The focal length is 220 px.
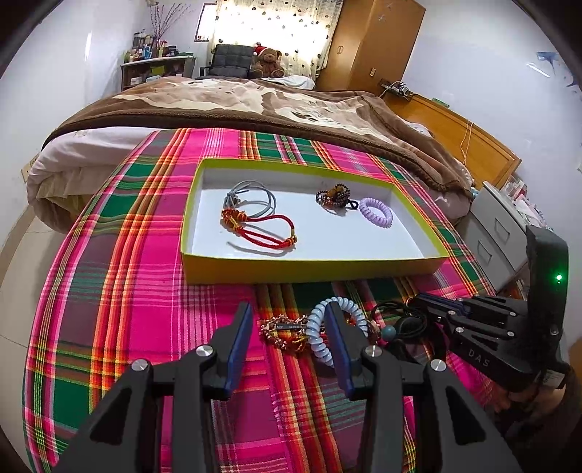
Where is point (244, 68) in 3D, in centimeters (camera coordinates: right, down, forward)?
(-44.6, -189.8, 173.1)

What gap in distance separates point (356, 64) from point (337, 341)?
223.8 centimetres

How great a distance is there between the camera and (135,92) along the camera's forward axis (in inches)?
23.00

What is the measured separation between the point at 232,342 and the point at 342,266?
0.372 ft

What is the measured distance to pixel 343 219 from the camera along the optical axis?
25.9 cm

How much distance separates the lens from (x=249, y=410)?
11.0 cm

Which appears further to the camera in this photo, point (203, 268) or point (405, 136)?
point (405, 136)

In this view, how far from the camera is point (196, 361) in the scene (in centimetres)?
7.0

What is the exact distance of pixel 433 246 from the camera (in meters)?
0.241

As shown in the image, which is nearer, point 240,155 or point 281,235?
point 281,235

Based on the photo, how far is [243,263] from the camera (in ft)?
0.487

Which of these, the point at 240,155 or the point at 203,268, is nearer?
the point at 203,268

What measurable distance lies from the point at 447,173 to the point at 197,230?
3.155 ft

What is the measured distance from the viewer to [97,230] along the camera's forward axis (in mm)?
162

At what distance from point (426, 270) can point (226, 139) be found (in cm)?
36.9

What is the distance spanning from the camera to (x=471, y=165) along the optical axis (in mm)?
964

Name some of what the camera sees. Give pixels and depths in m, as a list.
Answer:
- tray (313, 267): 0.167 m

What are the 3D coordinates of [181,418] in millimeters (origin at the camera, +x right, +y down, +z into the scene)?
(-30, 47, 45)
